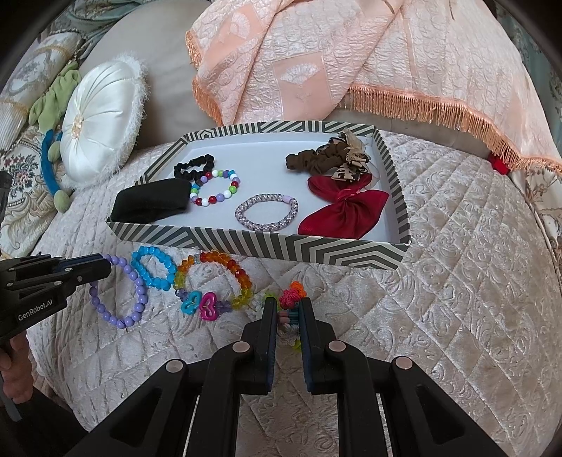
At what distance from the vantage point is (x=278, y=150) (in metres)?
0.299

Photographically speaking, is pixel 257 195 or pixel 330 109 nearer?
pixel 257 195

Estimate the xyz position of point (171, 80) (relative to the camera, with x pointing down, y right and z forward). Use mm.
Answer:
(-409, -271, 354)

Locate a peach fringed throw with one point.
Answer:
[386,70]

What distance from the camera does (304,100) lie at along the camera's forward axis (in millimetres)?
318

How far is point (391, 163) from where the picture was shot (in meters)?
0.202

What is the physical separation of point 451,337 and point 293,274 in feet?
0.467

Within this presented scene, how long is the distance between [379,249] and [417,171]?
7.48 inches

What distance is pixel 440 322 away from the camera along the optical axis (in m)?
0.130

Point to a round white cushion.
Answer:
(98, 123)

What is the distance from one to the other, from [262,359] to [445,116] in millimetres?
442

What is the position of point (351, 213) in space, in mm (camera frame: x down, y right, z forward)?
(-30, 58, 176)

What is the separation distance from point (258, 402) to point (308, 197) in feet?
0.649

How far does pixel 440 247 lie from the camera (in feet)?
0.561

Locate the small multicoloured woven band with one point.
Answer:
(292, 294)

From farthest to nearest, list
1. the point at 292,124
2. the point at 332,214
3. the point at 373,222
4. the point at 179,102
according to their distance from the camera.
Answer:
the point at 179,102 → the point at 292,124 → the point at 332,214 → the point at 373,222

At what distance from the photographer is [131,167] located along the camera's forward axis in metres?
0.393

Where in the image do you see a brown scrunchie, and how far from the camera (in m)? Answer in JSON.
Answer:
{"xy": [327, 160], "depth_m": 0.228}

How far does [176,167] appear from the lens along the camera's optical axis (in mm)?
290

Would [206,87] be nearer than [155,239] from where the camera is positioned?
No

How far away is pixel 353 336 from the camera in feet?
0.452
